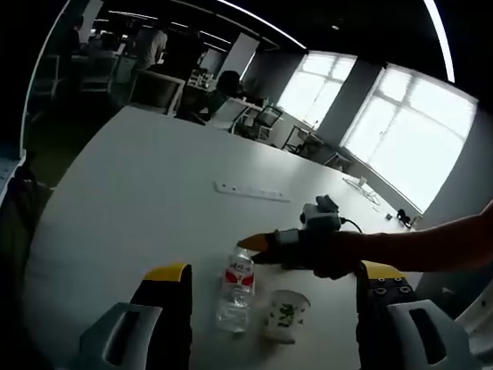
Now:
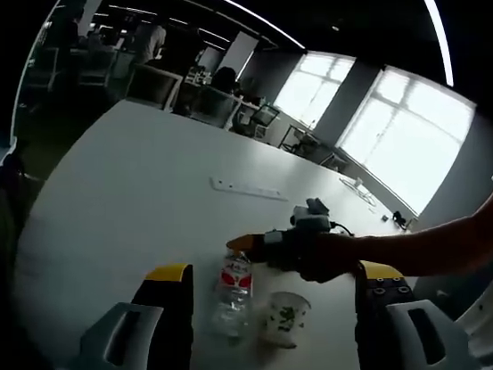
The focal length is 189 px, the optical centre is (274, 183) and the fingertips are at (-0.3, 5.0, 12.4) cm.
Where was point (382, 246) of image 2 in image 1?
[393, 243]
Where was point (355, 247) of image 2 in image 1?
[366, 244]
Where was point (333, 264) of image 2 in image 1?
[345, 261]
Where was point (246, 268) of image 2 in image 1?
[249, 267]
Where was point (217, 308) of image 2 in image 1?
[220, 305]
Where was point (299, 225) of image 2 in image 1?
[310, 223]
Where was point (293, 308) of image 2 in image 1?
[293, 306]
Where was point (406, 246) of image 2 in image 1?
[415, 243]
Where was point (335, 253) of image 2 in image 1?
[348, 250]
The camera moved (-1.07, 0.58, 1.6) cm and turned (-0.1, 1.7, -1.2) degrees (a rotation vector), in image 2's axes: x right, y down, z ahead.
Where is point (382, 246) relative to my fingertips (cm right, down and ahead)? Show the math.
In image 1: (393, 243)
Lens distortion: too large to triangulate
Estimated depth ~ 25.0 cm
Right of the camera ~ 17.1 cm
Down from the camera ~ 10.0 cm
From the fingertips = (right, down, depth) - fingertips = (17.1, 10.0, 25.0) - (-0.3, 5.0, 12.4) = (17.4, 5.0, 12.6) cm
Between the fingers? no
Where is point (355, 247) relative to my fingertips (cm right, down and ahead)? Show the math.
In image 1: (366, 244)
Lens distortion: too large to triangulate
Estimated depth ~ 26.6 cm
Right of the camera ~ 12.7 cm
Down from the camera ~ 10.1 cm
From the fingertips = (right, down, depth) - fingertips = (12.7, 10.1, 26.6) - (-0.3, 5.0, 12.4) = (13.0, 5.1, 14.2) cm
Between the fingers? no
